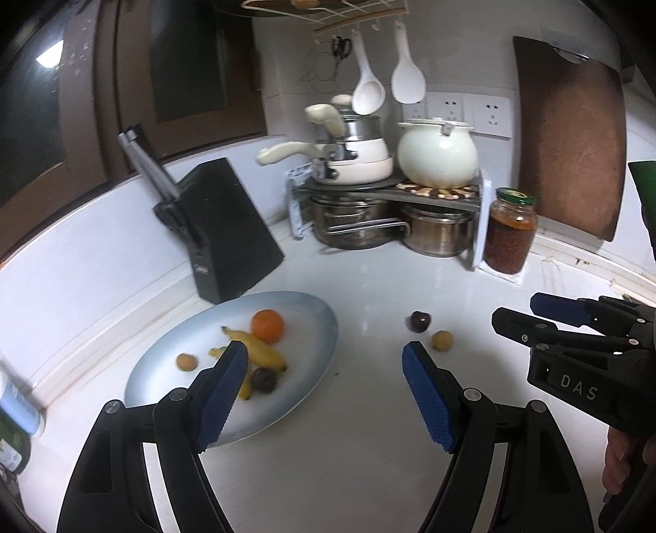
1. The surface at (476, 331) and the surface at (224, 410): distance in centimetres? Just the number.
32.5
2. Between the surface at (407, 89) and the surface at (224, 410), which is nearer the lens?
surface at (224, 410)
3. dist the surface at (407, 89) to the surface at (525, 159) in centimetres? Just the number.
27.5
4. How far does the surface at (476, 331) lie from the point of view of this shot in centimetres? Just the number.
29.4
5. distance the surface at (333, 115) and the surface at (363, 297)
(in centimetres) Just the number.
28.5
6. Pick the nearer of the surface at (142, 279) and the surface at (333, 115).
surface at (333, 115)
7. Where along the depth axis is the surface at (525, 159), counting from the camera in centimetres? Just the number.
34.5
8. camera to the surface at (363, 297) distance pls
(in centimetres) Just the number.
39.2
